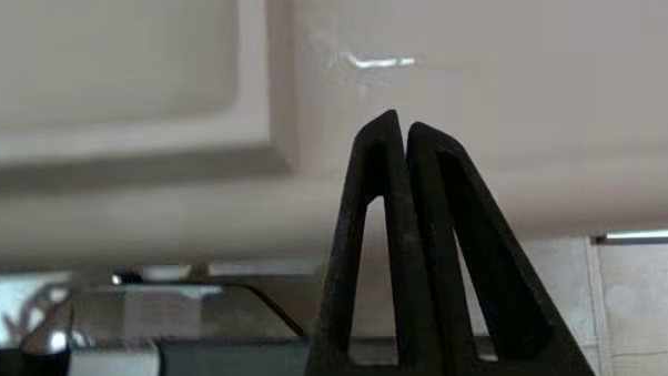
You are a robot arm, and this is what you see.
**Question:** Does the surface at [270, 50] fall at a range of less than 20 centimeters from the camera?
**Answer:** No

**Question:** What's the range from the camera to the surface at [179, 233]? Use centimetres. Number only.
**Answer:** 41.3

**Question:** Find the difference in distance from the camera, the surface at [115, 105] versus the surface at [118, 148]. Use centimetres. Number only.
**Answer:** 9.1

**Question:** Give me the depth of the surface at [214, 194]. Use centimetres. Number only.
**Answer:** 40.9

